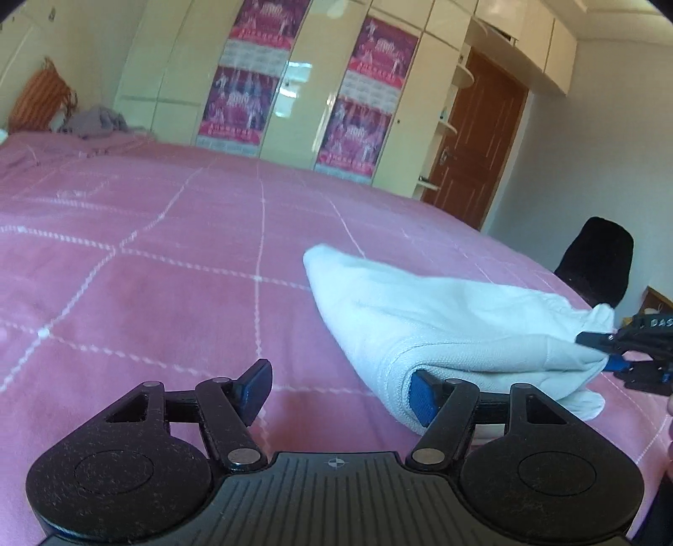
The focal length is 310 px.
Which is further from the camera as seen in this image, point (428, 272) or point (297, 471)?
point (428, 272)

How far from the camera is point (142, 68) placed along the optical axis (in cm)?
124.2

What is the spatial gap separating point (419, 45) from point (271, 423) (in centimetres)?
232.1

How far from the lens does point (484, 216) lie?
3016mm

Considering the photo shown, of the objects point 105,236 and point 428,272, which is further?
point 428,272

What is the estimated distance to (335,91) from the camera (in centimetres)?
165.9

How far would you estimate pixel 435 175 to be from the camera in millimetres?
2635

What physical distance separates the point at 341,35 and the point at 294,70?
38.6 cm

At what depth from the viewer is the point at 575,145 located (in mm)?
2027

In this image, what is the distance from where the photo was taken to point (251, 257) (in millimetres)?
342

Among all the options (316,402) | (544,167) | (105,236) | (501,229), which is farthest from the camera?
(501,229)

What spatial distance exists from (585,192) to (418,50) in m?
1.792

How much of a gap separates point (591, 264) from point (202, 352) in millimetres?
2488

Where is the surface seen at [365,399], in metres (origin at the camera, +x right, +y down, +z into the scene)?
(0.018, 0.068, 0.192)

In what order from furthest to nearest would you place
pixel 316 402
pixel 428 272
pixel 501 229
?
1. pixel 501 229
2. pixel 428 272
3. pixel 316 402

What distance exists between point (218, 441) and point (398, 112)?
85.92 inches

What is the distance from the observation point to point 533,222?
2514 millimetres

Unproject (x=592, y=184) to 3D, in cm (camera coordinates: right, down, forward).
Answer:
(216.4, -90.9, 189.7)

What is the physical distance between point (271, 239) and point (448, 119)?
2.680 meters

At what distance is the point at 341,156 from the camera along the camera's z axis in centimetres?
188.6

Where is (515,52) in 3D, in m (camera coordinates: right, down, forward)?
(1.544, -2.068, 1.793)

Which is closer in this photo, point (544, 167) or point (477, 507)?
point (477, 507)

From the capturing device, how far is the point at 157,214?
1.225 feet
